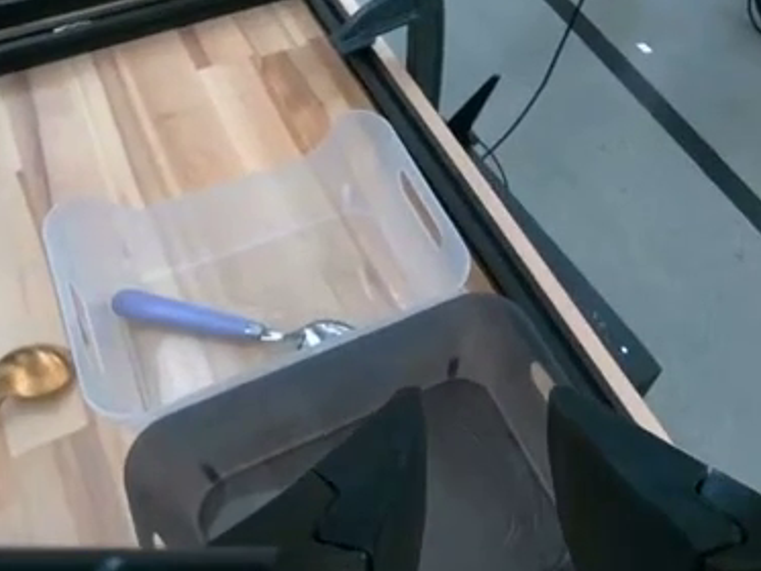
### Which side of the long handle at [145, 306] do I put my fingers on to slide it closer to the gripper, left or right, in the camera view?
Left

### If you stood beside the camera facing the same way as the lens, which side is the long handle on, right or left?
Left

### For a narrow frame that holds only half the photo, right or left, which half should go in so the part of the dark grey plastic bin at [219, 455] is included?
Left

